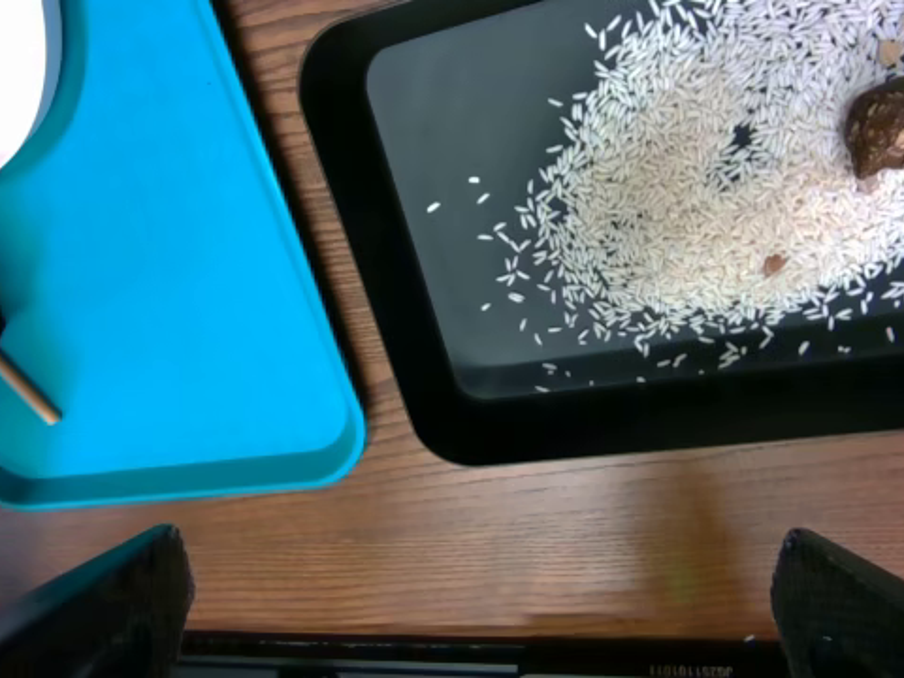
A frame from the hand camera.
remaining end effector advance to the black tray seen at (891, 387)? I need it in cm.
Answer:
Looks like 14.9 centimetres.
Test item: indicate whether the black tray is located left or right of the gripper.
Answer:
It's right for the black tray.
